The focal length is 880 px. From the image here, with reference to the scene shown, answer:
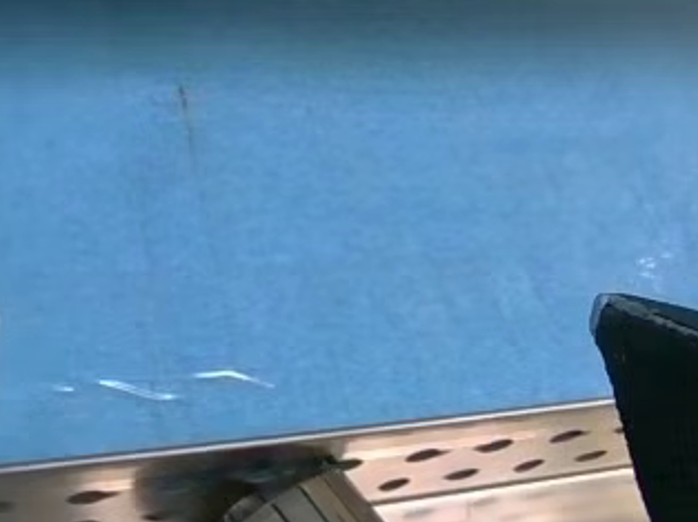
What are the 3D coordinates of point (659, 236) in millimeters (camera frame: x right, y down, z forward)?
(79, -6, 242)

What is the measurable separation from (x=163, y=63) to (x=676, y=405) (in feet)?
0.555

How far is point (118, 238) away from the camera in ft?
0.608

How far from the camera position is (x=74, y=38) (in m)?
0.220

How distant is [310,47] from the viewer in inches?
9.74

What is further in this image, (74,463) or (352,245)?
(352,245)

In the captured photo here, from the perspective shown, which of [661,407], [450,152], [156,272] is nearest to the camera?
[661,407]

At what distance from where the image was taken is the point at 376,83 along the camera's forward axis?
0.246 metres

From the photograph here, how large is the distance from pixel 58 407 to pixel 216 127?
0.285 ft

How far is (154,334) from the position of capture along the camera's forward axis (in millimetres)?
174

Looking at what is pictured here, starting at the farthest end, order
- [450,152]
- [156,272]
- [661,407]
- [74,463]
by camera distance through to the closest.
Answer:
[450,152]
[156,272]
[74,463]
[661,407]

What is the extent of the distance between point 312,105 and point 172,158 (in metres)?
0.045

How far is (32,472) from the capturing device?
129 millimetres

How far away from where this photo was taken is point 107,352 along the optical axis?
16.8cm

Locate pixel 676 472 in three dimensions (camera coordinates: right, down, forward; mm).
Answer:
(31, 21, 92)

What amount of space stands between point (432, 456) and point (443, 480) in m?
0.014

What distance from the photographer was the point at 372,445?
15.4cm

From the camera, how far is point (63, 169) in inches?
7.56

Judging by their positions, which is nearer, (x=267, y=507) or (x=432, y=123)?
(x=267, y=507)

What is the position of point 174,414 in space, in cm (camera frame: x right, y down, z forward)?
(-3.3, 3.0, 16.5)

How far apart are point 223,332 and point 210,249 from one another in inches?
0.84

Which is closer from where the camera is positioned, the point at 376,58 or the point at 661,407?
the point at 661,407

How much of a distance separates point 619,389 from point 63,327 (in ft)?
0.354
